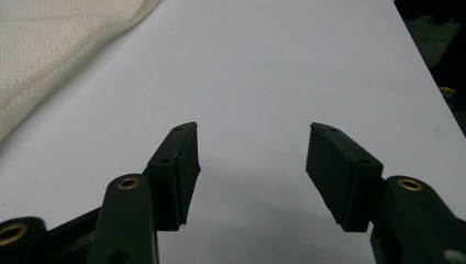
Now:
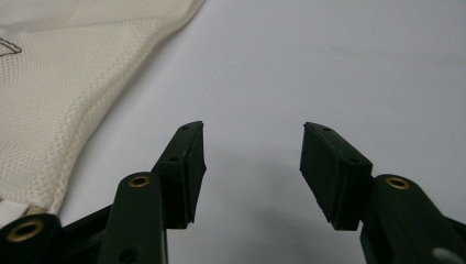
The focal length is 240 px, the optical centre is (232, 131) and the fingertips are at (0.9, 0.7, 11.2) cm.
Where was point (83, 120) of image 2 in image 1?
[4, 108]
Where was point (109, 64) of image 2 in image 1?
[41, 55]
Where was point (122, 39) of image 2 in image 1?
[60, 32]
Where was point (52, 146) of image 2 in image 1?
out of view
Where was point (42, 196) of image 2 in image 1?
out of view
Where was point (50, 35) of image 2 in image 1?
out of view
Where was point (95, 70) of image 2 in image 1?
[24, 60]
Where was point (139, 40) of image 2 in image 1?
[78, 34]
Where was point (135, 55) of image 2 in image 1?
[73, 48]
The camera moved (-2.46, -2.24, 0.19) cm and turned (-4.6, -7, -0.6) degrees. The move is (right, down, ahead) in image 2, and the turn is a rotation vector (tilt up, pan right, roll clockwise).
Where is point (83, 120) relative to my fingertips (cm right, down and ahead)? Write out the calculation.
Same point in image 1: (4, 108)
Lens distortion: small
Corrected for the turn = (4, 108) rotated by (4.6, 7, 0.6) degrees = (53, 90)
Parallax in x = 53 - 83 = -30 px
Pixels from centre = 53 - 232 = -179 px
Depth = (focal length · move right - pixels from centre · move ahead) / parallax = (240 · (-2.46) - (-179) · 0.19) / (-30) = (-590.4 - (-34.01)) / (-30) = -556.39 / (-30) = 18.5 cm
Right of the camera = (x - centre x) · depth / focal length = (83 - 232) · 18.5 / 240 = -11.5 cm
Down from the camera = (y - centre y) · depth / focal length = (120 - 131) · 18.5 / 240 = -0.8 cm
From the fingertips = (right, down, depth) - fingertips = (-11.5, -0.8, 18.5) - (0.9, 0.7, 11.2) = (-12.4, -1.5, 7.3) cm
Would the fingertips close on that exact spot? no
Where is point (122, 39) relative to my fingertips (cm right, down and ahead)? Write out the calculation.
Same point in image 1: (60, 32)
Lens distortion: small
Corrected for the turn = (60, 32) rotated by (4.6, 7, 0.6) degrees = (97, 16)
Parallax in x = 97 - 122 = -25 px
Pixels from centre = 97 - 232 = -135 px
Depth = (focal length · move right - pixels from centre · move ahead) / parallax = (240 · (-2.46) - (-135) · 0.19) / (-25) = (-590.4 - (-25.65)) / (-25) = -564.75 / (-25) = 22.6 cm
Right of the camera ≈ -10.5 cm
Down from the camera ≈ -8.8 cm
From the fingertips = (right, down, depth) - fingertips = (-10.5, -8.8, 22.6) - (0.9, 0.7, 11.2) = (-11.4, -9.5, 11.4) cm
Would the fingertips close on that exact spot? no
